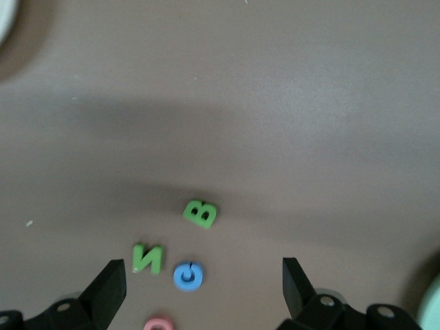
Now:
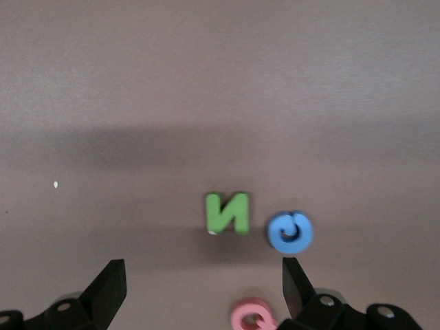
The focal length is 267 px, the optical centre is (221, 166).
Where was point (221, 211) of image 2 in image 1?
[142, 257]
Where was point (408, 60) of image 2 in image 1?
[276, 177]
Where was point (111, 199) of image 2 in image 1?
[68, 237]
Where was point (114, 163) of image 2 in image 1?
[73, 214]
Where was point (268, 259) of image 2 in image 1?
[174, 290]
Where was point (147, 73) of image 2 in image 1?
[102, 160]
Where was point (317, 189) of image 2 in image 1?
[211, 249]
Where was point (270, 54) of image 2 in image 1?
[186, 160]
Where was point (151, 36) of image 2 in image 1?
[107, 137]
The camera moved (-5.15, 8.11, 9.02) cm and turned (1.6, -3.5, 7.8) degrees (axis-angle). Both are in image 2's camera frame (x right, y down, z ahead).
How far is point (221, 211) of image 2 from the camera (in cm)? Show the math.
Match in image 1: (142, 257)
Lens distortion: small
Without the rotation = (142, 257) rotated by (-1.6, 3.5, -7.8) degrees = (172, 273)
Shift in y = 273 - 211 = 62 px
Pixels from centre = 273 - 166 = 107 px
Depth = (focal length * move down - pixels from centre * move ahead) / shift = (267 * 8.11 - 107 * 9.02) / 62 = (2165.37 - 965.14) / 62 = 1200.23 / 62 = 19.4 cm
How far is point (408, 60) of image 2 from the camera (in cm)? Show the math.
Match in image 1: (276, 177)
Lens distortion: small
Without the rotation = (276, 177) rotated by (-1.6, 3.5, -7.8) degrees = (295, 176)
Shift in y = 176 - 60 = 116 px
Pixels from centre = 176 - 166 = 10 px
Depth = (focal length * move down - pixels from centre * move ahead) / shift = (267 * 8.11 - 10 * 9.02) / 116 = (2165.37 - 90.2) / 116 = 2075.17 / 116 = 17.9 cm
